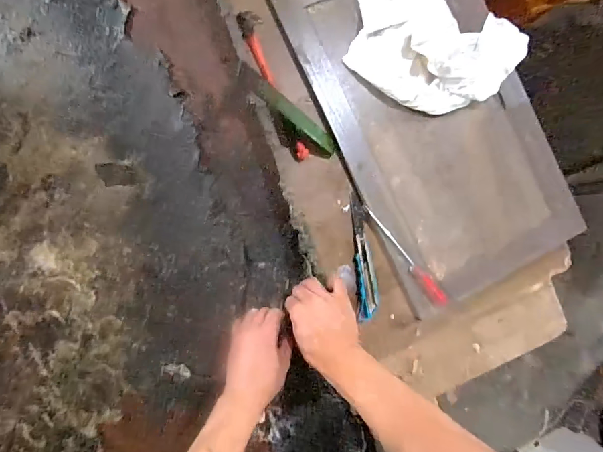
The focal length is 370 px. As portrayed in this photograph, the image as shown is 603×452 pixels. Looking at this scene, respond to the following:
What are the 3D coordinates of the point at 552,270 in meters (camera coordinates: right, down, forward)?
(0.491, 0.086, 0.770)

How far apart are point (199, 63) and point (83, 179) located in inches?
10.29

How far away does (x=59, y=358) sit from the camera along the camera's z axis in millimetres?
573

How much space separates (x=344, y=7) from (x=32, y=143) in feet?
1.89

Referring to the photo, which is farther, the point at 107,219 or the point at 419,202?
the point at 419,202

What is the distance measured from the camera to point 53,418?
1.860 feet

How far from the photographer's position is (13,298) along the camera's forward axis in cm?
56.3

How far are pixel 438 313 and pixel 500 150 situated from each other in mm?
331

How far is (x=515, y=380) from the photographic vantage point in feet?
4.98

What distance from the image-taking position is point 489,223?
2.445 ft

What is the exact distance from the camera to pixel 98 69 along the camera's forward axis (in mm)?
569

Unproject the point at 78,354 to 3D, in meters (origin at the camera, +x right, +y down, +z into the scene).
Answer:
(-0.357, 0.204, 0.580)

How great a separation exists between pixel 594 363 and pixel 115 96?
187.3cm

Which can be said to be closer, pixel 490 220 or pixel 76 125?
pixel 76 125

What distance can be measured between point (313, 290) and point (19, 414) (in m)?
0.49

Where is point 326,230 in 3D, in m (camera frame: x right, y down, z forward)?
(0.045, 0.006, 0.687)

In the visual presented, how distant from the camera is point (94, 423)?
1.916ft

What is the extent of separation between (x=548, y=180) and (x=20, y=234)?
37.31 inches

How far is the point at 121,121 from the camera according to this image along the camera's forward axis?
579 millimetres

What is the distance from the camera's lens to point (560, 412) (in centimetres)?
154.5

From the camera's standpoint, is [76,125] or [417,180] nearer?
[76,125]
